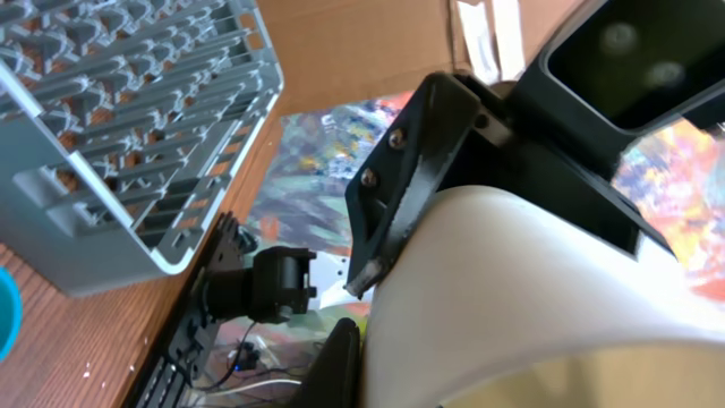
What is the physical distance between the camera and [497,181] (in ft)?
0.482

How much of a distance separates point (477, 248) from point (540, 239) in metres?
0.012

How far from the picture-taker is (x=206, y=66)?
51.7cm

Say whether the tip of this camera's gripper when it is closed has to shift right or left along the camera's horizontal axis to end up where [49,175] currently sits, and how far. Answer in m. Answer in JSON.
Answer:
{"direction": "left", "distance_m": 0.224}

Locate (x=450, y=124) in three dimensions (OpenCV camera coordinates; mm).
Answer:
(28, -26, 118)

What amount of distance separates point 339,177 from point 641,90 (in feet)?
2.981

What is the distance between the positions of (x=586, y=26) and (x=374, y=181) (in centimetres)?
8.6

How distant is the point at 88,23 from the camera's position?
367mm

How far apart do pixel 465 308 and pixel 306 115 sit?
0.890m

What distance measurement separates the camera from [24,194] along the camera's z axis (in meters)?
0.263

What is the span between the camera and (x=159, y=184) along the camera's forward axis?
397 mm

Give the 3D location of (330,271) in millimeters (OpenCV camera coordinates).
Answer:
(-41, 80, 447)

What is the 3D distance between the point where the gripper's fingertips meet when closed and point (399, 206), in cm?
3.6

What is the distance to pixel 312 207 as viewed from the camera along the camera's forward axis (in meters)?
1.079

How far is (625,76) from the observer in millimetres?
120

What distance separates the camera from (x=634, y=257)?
122 millimetres

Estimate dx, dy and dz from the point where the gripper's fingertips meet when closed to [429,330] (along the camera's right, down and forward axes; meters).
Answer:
(0.012, -0.012, -0.033)

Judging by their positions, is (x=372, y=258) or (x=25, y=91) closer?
(x=372, y=258)

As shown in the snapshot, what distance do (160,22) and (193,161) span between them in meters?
0.188

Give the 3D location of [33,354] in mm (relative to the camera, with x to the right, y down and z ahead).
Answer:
(-267, 121, 295)

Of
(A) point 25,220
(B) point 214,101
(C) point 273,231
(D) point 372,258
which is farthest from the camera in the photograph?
(C) point 273,231

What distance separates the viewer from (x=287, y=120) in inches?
35.98

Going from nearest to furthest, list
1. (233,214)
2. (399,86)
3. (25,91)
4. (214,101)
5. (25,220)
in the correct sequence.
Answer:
(25,91), (25,220), (214,101), (233,214), (399,86)

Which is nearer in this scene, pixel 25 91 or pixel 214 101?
pixel 25 91

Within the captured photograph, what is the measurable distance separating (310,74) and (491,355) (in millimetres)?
860

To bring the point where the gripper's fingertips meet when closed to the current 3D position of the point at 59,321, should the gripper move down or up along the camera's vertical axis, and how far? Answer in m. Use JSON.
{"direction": "down", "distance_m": 0.068}

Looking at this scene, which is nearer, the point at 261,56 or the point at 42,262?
the point at 42,262
